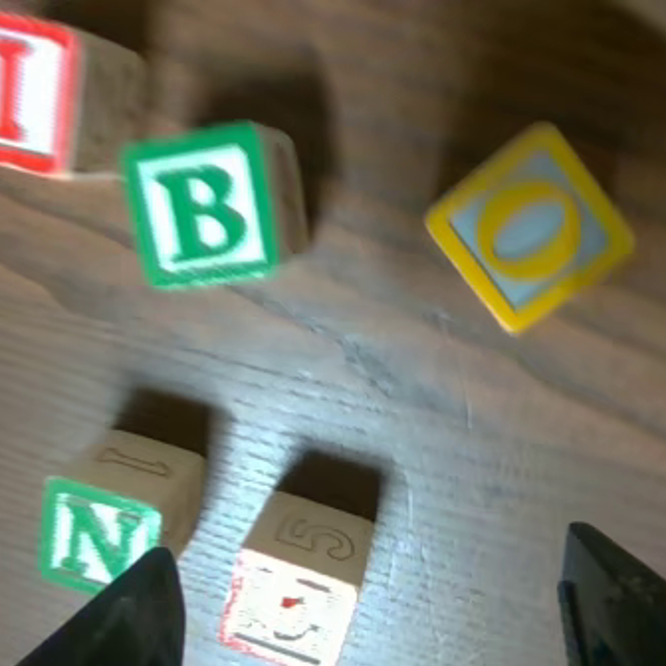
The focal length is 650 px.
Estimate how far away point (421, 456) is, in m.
0.170
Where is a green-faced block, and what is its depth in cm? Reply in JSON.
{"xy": [102, 528], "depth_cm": 15.4}
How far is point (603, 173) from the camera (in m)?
0.146
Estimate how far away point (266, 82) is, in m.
0.151
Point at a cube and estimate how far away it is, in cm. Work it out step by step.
Pixel: (528, 228)
Opposite edges: (464, 279), (593, 182)
Size in the image = √((593 - 464)² + (279 - 182)²) = 161 px
Physical size ≈ 2.9 cm
Distance from the camera = focal length × physical size / size in the image = 650 × 2.9 / 161 = 11.7 cm
